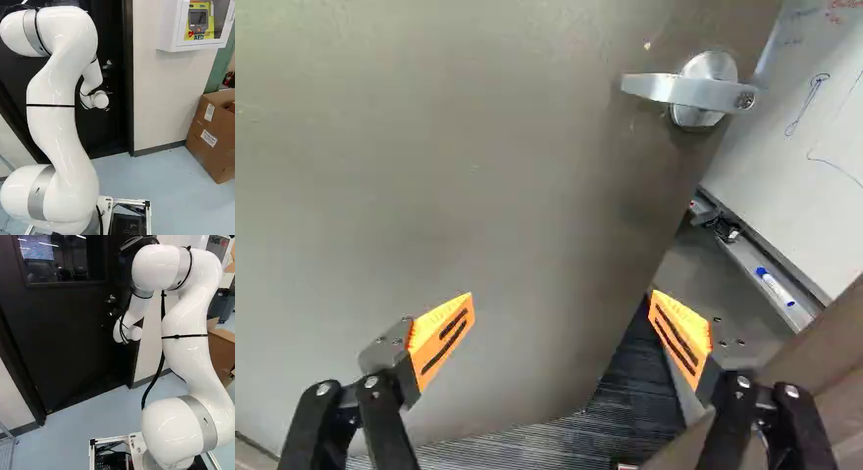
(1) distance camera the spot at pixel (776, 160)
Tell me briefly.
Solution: Looks like 626 mm.
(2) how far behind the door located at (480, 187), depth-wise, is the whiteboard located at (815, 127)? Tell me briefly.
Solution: About 235 mm further away.
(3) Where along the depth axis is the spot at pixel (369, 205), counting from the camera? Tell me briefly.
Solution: 277 mm.
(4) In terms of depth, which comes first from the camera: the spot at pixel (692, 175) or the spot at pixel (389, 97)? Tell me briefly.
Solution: The spot at pixel (389, 97), it seems.
